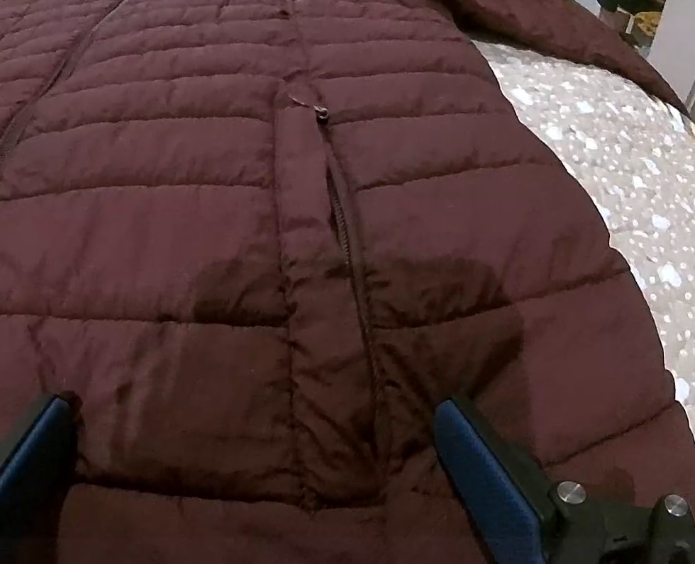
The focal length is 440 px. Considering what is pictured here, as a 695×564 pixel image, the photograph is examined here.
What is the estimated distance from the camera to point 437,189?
0.145 meters

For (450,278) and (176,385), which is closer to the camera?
(176,385)

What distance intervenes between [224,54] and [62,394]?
0.181 m

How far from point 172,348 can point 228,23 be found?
211mm

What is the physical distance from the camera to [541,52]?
0.292 metres

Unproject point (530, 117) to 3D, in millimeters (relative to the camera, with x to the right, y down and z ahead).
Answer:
(111, -93, 226)

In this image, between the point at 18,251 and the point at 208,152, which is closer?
the point at 18,251

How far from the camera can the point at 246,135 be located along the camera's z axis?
6.20 inches

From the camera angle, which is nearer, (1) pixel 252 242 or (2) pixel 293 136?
(1) pixel 252 242

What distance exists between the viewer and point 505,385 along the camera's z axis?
0.363 feet

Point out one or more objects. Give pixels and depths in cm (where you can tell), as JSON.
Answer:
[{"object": "patterned cover", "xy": [686, 224]}, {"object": "pocket zip", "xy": [346, 224], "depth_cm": 13.4}]

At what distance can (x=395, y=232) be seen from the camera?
13.2 centimetres

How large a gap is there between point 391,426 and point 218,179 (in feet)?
0.323

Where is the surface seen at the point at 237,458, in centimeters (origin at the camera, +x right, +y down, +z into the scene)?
(-2.4, 4.1, 9.2)

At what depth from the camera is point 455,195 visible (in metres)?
0.144

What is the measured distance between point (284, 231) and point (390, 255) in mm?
33

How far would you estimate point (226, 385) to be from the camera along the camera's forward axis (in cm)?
10.2

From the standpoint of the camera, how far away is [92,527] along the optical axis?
0.076 metres
